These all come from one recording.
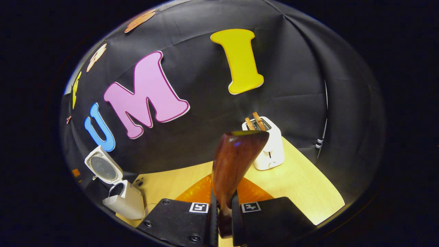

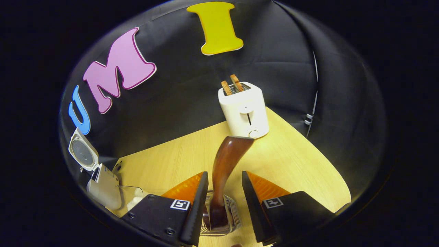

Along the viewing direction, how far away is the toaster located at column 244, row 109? It's 0.253m away.
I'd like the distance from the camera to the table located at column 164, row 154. 0.421m or so.
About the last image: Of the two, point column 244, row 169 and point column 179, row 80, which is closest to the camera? Point column 244, row 169.
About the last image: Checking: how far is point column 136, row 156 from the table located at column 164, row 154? approx 0.272m
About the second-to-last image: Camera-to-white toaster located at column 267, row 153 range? Roughly 0.319m from the viewpoint.
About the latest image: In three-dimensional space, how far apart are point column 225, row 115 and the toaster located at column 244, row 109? I'd say 0.062m.
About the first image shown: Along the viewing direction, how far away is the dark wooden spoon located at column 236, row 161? Maybe 0.067m.
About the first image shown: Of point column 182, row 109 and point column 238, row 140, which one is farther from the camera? I'd go with point column 182, row 109.
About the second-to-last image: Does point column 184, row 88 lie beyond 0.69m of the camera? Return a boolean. False
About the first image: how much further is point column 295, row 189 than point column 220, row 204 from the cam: 0.146m behind.
